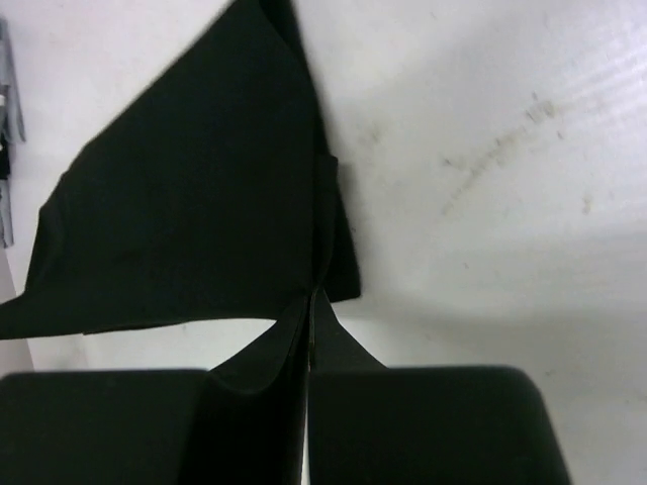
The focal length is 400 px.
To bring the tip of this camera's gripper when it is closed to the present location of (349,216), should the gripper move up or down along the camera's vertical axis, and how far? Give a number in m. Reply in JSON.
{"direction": "up", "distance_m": 0.033}

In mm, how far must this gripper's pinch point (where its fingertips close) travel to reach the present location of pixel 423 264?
52

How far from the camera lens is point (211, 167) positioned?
0.780 feet

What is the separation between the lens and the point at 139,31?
0.938 ft

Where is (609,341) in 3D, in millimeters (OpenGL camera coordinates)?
(94, -31, -129)

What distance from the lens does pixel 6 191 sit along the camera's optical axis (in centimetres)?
59.1

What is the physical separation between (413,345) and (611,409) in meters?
0.073

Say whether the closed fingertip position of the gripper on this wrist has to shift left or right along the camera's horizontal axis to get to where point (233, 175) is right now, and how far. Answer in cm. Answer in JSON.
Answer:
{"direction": "left", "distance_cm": 4.8}

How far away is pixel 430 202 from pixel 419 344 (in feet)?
0.206

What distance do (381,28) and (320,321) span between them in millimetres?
126

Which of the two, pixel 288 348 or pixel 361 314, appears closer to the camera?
pixel 288 348

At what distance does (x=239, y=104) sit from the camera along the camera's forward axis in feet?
0.714

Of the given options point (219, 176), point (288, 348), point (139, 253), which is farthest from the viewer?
point (139, 253)

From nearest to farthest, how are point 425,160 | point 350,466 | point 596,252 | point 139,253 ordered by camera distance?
point 350,466 → point 596,252 → point 425,160 → point 139,253

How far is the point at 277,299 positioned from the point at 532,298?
0.398 ft

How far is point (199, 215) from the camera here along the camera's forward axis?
250mm

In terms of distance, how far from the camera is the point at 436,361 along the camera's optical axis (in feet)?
0.564

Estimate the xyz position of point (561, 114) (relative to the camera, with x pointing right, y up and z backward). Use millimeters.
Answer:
(77, 43, -128)

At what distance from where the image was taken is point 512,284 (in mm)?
147

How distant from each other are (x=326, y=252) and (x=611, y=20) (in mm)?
130

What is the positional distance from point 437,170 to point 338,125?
54 millimetres

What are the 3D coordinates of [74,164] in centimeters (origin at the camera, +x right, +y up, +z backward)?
(-24.5, 8.0, -38.4)

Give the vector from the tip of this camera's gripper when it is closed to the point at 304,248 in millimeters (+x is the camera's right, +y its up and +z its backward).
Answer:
(-5, 18, -47)

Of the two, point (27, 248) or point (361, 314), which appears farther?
point (27, 248)

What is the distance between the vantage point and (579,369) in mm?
136

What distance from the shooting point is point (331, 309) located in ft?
0.405

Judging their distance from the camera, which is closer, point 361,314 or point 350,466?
point 350,466
